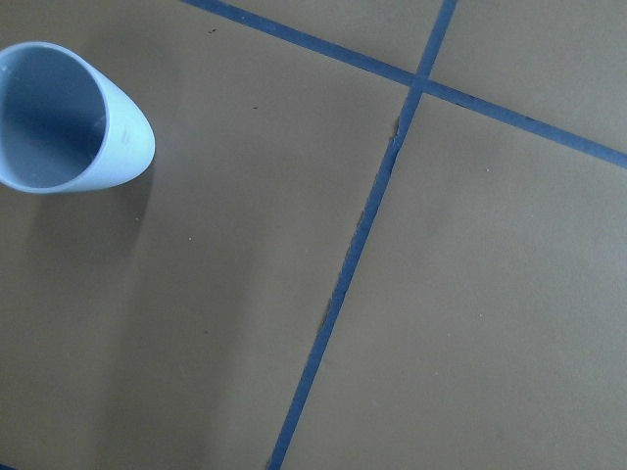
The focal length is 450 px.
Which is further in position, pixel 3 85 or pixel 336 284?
pixel 336 284

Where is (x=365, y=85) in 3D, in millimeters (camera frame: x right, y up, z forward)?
(39, 111, 341)

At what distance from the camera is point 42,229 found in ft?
1.14

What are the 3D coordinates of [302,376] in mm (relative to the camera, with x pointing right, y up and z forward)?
(-10, -112, 354)

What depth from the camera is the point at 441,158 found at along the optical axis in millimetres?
345

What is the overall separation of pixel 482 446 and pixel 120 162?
33.9cm

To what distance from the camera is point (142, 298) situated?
350mm

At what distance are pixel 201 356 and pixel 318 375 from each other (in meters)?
0.09

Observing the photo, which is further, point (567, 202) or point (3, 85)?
point (567, 202)

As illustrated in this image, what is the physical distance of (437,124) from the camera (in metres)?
0.34

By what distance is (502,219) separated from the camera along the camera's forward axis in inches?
13.69

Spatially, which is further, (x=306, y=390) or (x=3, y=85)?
(x=306, y=390)

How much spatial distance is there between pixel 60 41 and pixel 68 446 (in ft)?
1.02

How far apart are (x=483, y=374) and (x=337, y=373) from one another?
11.4 cm

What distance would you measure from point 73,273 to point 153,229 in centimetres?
7.0

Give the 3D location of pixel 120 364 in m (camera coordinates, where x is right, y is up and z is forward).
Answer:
(-0.151, -0.102, 0.353)

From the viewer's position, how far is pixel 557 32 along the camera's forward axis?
340 mm

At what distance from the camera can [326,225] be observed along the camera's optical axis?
1.139 feet

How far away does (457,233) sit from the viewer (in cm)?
34.8

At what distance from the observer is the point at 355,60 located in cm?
34.0

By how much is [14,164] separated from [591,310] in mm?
415
